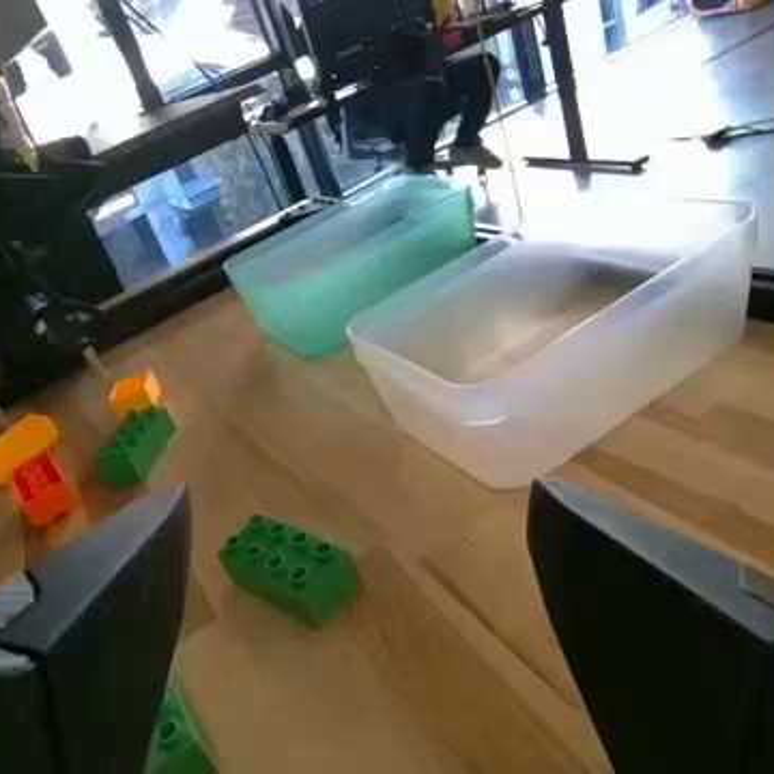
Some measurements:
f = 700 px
Q: Is the green block @ (284, 566) too wide to fit in a gripper that opens to 6 centimeters? (Y/N)
A: N
Q: With the teal bin @ (396, 233) as the fixed target, is the green block @ (284, 566) moved down or up in the image?
A: up
Q: Which way does the green block @ (284, 566) need to move relative to the camera to reach the teal bin @ (396, 233), farther or closer?
A: farther
